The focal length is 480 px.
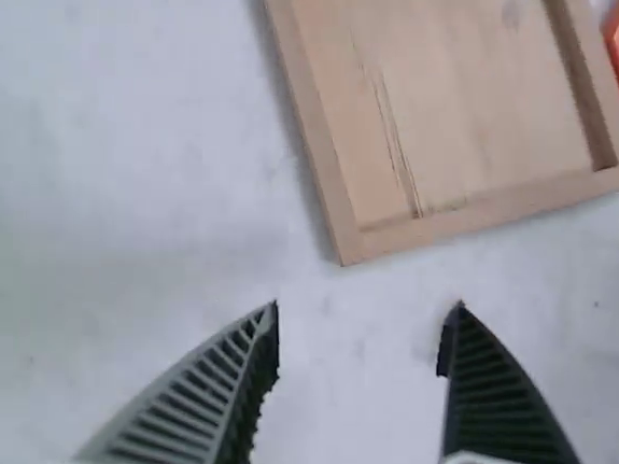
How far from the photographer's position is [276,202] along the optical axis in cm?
17.8

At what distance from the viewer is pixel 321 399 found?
0.182 meters

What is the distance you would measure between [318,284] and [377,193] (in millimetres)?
40

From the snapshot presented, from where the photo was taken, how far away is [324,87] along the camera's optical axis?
6.92 inches

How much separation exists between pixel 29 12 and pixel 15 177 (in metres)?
0.060

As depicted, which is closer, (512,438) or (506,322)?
(512,438)

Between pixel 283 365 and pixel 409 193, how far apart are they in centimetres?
7.8

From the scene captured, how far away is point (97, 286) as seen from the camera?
176mm

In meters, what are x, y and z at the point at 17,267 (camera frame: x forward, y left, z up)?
(0.175, 0.105, -0.013)

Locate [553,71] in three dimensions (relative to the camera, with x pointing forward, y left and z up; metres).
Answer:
(0.186, -0.092, 0.061)

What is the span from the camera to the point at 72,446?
0.177 meters

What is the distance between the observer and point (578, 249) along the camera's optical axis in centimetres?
18.7

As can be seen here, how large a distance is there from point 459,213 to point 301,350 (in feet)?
0.247

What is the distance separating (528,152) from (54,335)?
18.6 cm

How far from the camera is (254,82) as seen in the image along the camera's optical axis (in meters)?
0.178

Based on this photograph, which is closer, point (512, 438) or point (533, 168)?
point (512, 438)

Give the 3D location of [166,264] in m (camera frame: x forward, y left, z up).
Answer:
(0.177, 0.052, -0.012)

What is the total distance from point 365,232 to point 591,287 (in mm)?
92

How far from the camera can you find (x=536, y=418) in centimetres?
8.8

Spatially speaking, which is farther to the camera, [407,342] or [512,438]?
[407,342]

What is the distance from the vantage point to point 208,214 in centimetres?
17.7
